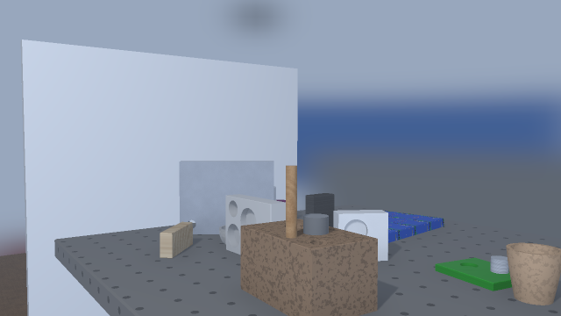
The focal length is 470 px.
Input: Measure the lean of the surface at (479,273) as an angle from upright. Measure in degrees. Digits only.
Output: 89
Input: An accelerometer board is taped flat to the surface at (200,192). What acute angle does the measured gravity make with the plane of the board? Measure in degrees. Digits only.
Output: 0
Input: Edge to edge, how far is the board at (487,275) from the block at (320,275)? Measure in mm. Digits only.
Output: 144
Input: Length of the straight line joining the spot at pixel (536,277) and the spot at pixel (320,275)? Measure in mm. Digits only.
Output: 216
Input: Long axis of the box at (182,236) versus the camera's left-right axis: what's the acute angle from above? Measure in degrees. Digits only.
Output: 81
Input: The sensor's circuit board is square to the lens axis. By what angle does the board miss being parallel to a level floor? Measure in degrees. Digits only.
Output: 87
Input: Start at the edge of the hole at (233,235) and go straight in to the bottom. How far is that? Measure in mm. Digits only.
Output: 12
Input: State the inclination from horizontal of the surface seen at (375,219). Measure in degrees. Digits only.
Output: 90
